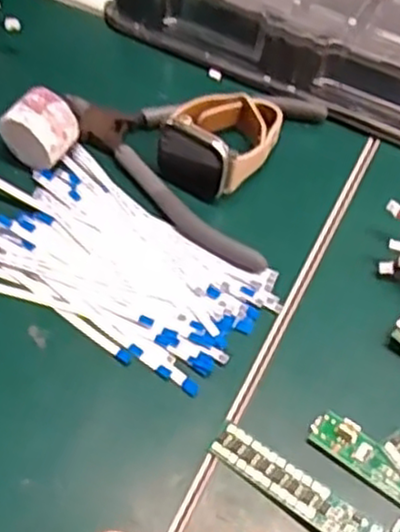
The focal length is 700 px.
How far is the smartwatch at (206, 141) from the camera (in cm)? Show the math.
Edge pixels: (159, 140), (278, 140)
True size across the line of sight ≈ 6.4 cm
Size in the image = 278 − 159 = 119 px
Depth = focal length × true size ÷ size in the image = 700 × 6.4 ÷ 119 = 37.6 cm
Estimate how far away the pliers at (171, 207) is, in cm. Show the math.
Edge pixels: (70, 109), (284, 111)
True size across the line of sight ≈ 11.7 cm
Size in the image = √((284 − 70)² + (111 − 109)²) = 214 px
Depth = focal length × true size ÷ size in the image = 700 × 11.7 ÷ 214 = 38.3 cm
